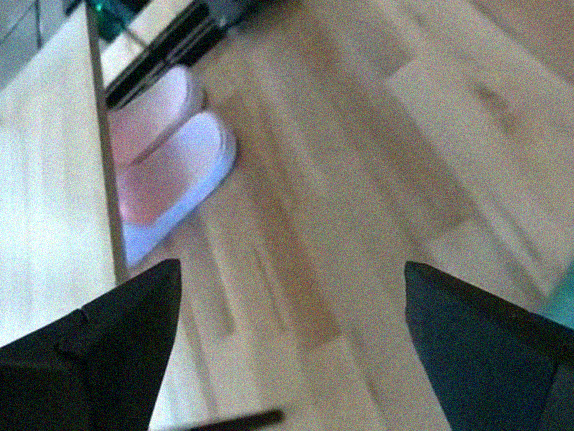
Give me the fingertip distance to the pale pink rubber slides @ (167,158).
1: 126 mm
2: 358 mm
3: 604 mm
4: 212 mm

2

